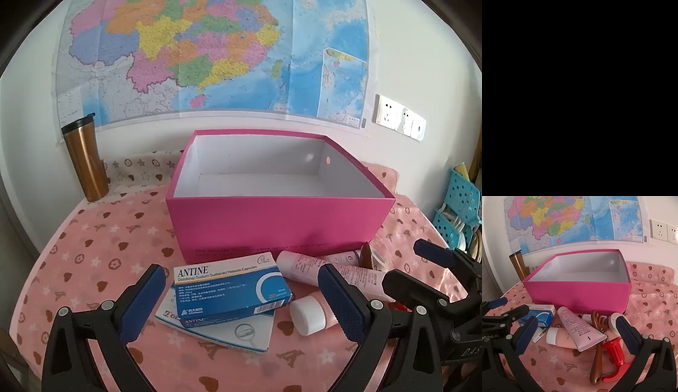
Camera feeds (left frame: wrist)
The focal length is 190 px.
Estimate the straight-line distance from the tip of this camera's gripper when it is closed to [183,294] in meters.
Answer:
0.073

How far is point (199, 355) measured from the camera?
0.140 meters

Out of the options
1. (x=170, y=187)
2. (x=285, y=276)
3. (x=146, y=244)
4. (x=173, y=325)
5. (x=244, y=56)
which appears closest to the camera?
(x=173, y=325)

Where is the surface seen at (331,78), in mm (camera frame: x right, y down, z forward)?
(209, -309, 310)

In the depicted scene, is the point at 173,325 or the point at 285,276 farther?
the point at 285,276

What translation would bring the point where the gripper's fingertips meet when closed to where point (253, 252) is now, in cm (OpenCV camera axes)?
(1.6, 1.5, 9.8)

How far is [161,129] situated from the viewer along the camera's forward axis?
0.385 metres

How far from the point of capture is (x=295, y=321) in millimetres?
164

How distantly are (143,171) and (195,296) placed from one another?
14.62 inches

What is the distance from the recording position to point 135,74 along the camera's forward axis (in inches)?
11.45

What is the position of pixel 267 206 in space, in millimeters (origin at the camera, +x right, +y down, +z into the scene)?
(25, -6, 182)

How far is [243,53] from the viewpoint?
285 millimetres

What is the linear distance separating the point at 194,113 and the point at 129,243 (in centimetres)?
30.5

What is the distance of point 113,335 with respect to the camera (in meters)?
0.044

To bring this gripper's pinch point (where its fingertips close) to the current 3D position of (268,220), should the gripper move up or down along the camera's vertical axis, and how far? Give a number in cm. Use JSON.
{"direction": "up", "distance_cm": 2.6}

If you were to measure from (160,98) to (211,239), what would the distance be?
1.164ft

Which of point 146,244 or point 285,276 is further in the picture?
point 146,244

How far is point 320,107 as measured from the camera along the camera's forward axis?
355mm

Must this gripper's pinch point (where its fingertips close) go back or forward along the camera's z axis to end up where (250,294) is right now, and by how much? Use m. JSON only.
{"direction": "forward", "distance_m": 0.029}

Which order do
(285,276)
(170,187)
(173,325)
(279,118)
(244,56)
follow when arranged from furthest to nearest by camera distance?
(279,118), (244,56), (285,276), (170,187), (173,325)

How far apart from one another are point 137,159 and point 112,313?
433 mm

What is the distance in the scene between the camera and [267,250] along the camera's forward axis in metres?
0.228

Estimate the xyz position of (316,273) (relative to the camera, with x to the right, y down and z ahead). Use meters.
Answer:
(0.081, 0.067, 0.183)

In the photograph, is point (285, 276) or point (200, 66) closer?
point (285, 276)

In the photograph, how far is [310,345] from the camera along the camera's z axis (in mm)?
150

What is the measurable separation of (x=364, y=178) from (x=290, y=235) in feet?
0.584

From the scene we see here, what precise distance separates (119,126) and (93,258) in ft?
1.116
